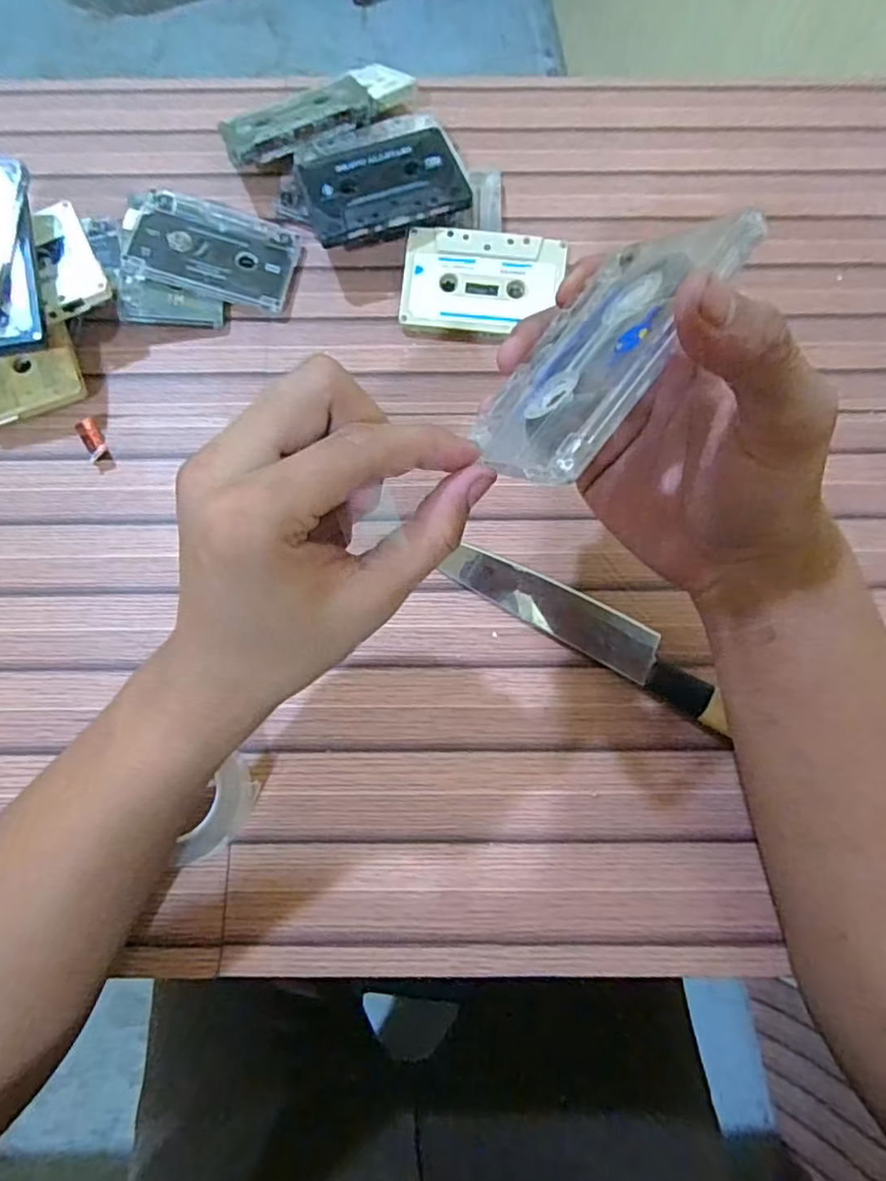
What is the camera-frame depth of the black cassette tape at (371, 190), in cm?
38.7
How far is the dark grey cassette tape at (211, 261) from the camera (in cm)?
39.5
